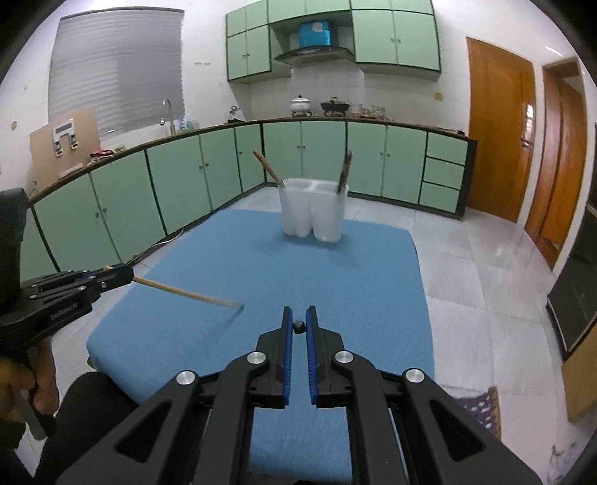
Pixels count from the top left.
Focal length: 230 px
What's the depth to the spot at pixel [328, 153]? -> roughly 204.1cm
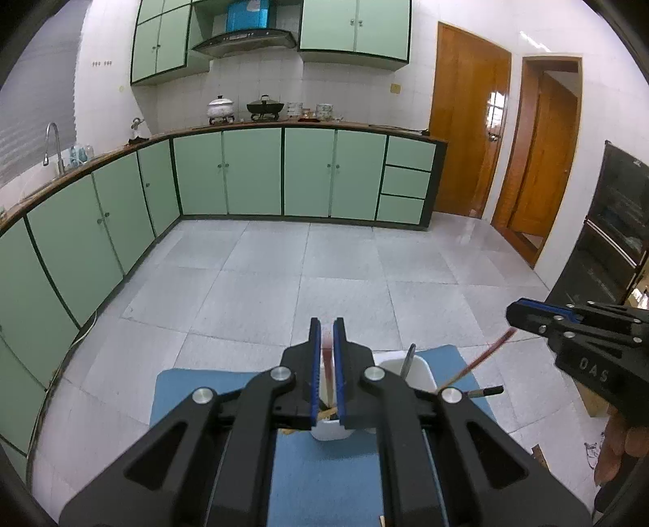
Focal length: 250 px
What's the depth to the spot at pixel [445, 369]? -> roughly 40.0cm
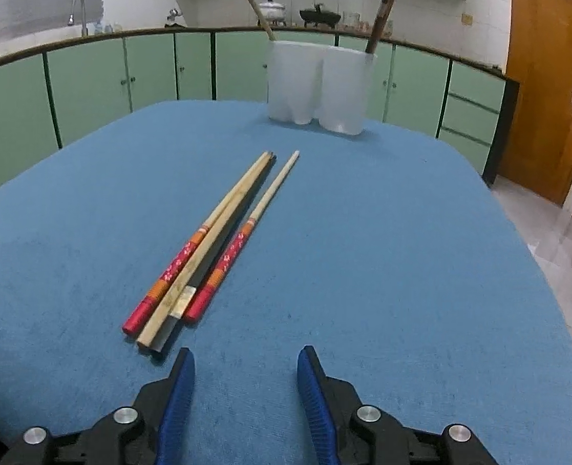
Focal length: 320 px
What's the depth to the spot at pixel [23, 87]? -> roughly 91.5cm
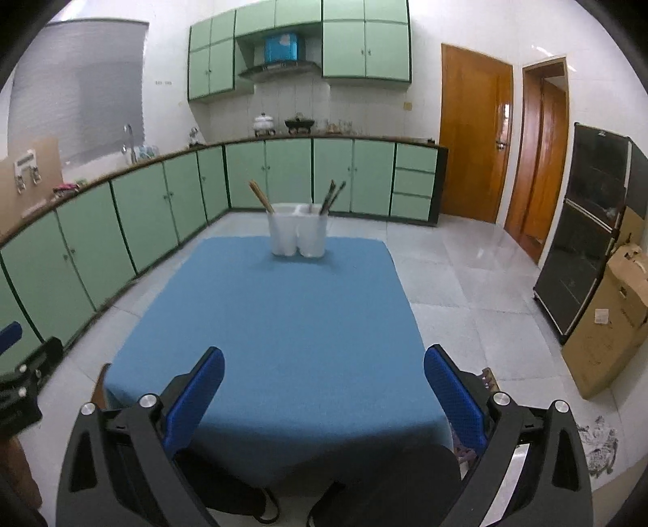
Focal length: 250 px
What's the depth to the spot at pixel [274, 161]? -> roughly 214.9cm
